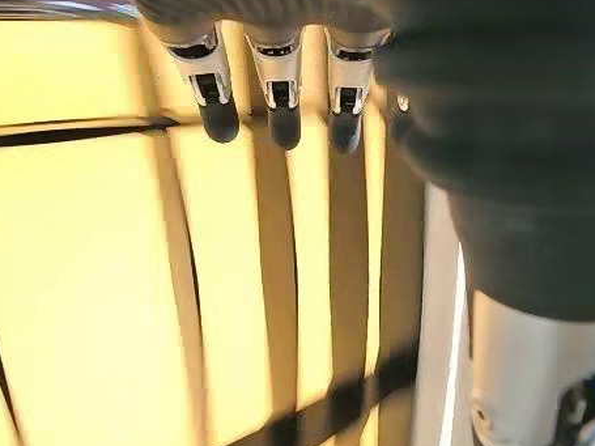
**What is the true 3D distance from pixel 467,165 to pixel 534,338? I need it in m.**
0.031

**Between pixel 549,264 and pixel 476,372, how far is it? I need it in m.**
0.030

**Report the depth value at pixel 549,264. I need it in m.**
0.061

